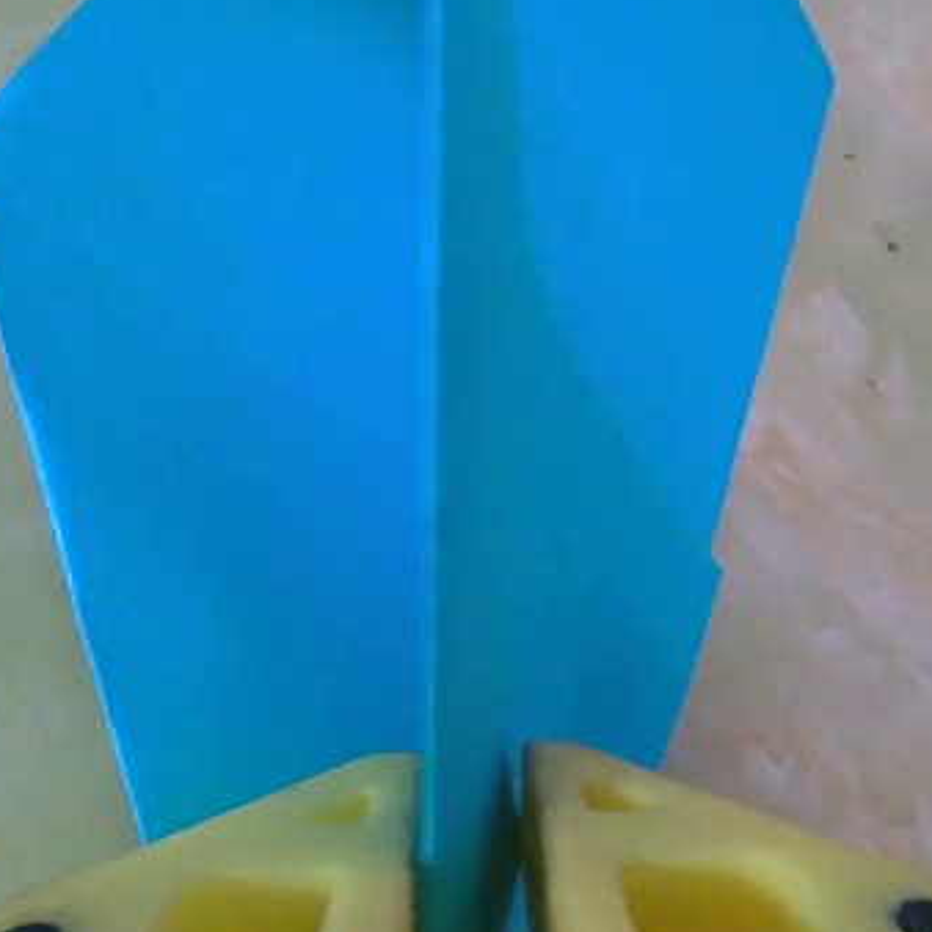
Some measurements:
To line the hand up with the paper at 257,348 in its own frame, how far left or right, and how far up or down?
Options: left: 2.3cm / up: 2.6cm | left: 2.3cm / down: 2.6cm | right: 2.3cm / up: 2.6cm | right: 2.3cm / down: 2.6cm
left: 2.3cm / up: 2.6cm

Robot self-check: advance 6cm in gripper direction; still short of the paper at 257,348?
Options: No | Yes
No

